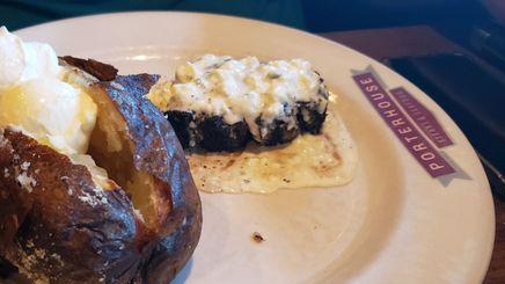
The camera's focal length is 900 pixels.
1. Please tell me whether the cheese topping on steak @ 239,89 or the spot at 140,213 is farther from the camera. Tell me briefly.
The cheese topping on steak @ 239,89 is farther.
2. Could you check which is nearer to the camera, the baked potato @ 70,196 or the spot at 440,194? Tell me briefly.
Pretty sure it's the baked potato @ 70,196.
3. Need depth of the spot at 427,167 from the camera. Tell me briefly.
About 44 cm from the camera.
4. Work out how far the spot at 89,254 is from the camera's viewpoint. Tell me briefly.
Somewhere near 34 cm.
